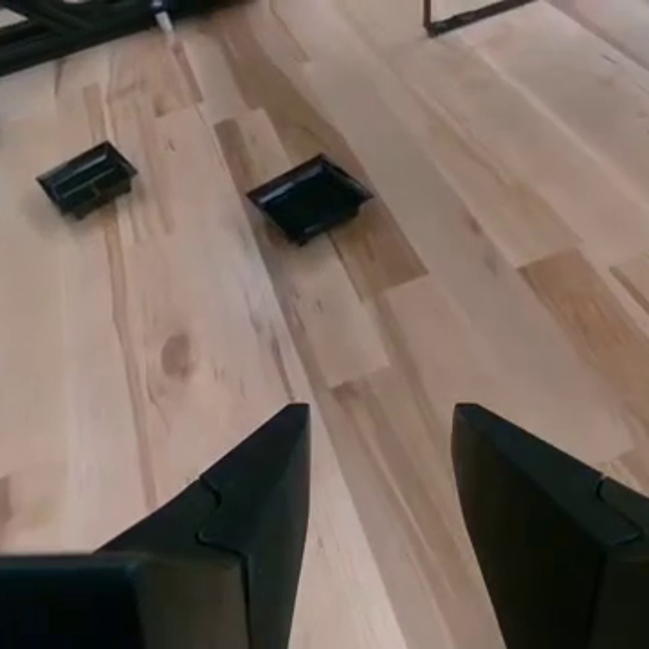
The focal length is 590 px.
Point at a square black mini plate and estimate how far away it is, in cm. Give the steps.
Location: (312, 199)
Endpoints: (271, 220), (352, 177)
Size in the image = sqrt((352 - 271)^2 + (220 - 177)^2) = 92 px
Physical size ≈ 6.0 cm
Distance = focal length * physical size / size in the image = 590 * 6.0 / 92 = 38.5 cm
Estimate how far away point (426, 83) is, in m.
0.46
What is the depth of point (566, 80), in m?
0.43
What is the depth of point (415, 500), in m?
0.26
